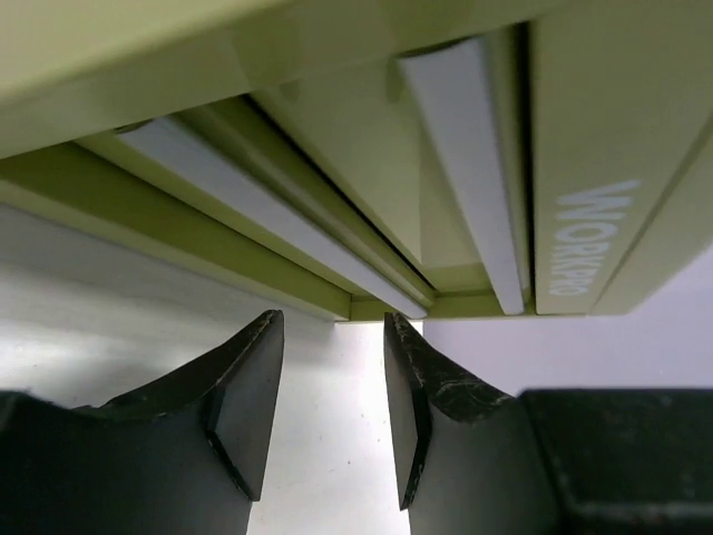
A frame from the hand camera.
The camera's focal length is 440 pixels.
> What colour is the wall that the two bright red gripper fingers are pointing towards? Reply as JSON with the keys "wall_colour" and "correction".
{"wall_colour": "white", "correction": "The gripper fingers are black or dark grey, not bright red."}
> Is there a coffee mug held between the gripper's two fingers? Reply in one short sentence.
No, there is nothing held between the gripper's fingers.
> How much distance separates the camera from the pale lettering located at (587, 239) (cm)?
14.2
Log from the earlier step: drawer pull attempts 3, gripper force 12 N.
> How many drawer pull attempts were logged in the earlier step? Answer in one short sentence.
The log recorded 3 drawer pull attempts.
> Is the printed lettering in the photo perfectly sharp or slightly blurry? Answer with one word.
Blurry
